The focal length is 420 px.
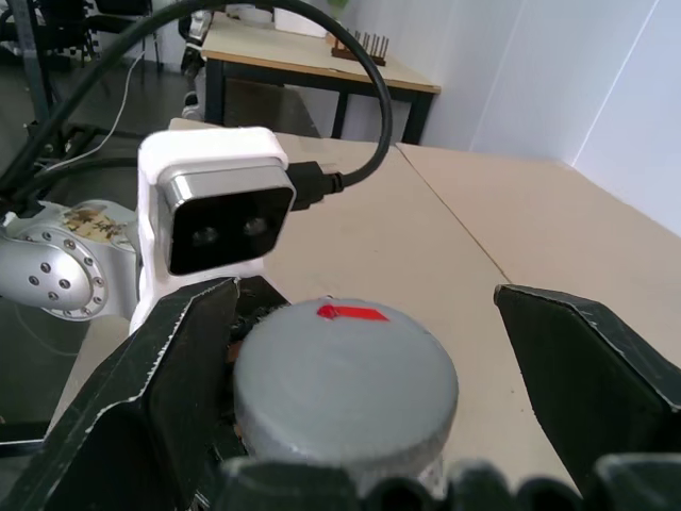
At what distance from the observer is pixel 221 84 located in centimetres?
121.0

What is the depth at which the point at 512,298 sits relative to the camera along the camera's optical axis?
93mm

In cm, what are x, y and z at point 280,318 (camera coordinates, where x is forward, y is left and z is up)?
(9.6, 1.3, -1.5)

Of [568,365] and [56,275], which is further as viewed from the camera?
[56,275]

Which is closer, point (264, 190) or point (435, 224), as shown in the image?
point (264, 190)

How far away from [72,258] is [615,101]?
94.5 centimetres

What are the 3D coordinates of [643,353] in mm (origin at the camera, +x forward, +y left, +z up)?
(64, -47, -16)

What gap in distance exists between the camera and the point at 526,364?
88 millimetres

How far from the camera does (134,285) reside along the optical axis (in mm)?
227

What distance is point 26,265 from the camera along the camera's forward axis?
21.2 centimetres

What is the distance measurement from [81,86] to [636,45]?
96.2 centimetres

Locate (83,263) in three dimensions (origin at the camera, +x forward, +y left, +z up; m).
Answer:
(0.215, 0.130, -0.006)

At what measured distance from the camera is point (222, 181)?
0.411ft

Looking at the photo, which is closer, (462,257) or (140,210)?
(140,210)

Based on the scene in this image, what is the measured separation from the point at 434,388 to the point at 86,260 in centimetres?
19.9

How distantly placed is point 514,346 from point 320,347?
0.141 feet

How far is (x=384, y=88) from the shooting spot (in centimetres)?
17.1

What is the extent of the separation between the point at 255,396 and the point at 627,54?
3.255 ft

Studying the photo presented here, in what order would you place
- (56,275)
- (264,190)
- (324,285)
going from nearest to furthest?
(264,190)
(56,275)
(324,285)

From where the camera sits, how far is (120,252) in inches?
8.45

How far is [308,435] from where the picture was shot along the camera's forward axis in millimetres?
71

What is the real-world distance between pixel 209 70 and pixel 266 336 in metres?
1.258

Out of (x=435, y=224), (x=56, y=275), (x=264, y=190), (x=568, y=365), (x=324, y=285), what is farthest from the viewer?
(x=435, y=224)
